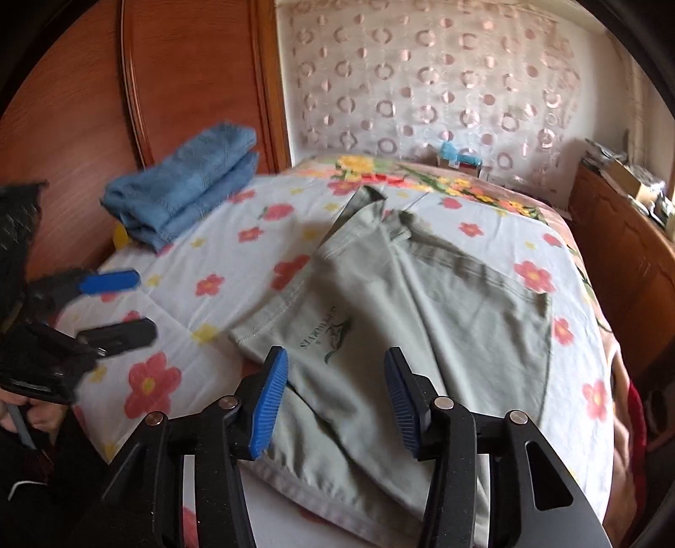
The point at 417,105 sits 1527 millimeters from the camera.
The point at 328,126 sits 1905 millimeters from the camera.
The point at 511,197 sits 1109 millimeters from the camera.
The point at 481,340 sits 172 millimeters from the camera.
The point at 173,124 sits 682 millimeters from the camera.
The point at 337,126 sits 1878 millimeters from the camera.
